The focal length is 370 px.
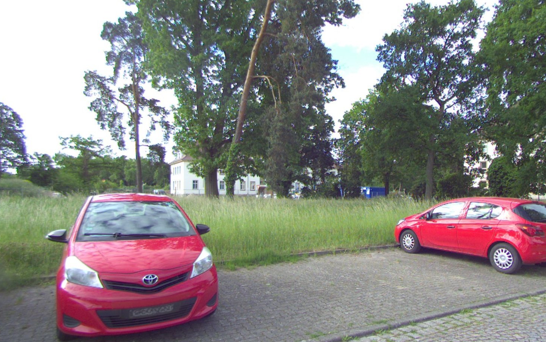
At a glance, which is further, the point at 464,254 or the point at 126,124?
the point at 126,124

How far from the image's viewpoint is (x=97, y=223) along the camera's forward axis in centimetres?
570

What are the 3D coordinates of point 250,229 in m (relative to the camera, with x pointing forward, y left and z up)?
(9.06, 0.54, -1.39)

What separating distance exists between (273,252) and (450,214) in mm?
4219

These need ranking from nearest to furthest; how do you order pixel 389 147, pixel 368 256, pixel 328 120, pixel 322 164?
pixel 368 256 < pixel 389 147 < pixel 322 164 < pixel 328 120

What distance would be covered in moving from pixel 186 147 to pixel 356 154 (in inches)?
1195

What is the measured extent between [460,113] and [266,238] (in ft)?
84.1

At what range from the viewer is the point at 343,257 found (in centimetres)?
846

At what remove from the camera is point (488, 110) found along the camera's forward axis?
26434mm

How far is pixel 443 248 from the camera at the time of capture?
27.8 ft

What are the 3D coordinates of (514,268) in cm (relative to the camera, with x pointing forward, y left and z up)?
(712, -494, -191)

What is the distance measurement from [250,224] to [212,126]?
23417mm

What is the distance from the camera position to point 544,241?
6.85 meters

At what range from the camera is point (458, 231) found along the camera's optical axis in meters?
7.94

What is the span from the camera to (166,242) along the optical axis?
14.2 feet

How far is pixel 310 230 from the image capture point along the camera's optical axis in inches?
405

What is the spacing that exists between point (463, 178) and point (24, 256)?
39.7 m

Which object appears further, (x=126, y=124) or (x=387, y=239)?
(x=126, y=124)

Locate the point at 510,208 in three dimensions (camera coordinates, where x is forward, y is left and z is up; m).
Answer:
(7.14, -4.82, -0.73)

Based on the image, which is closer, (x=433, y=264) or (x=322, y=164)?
(x=433, y=264)

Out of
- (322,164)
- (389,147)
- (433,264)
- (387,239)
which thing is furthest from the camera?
(322,164)

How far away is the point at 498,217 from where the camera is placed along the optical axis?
727cm

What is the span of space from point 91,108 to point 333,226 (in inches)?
1615
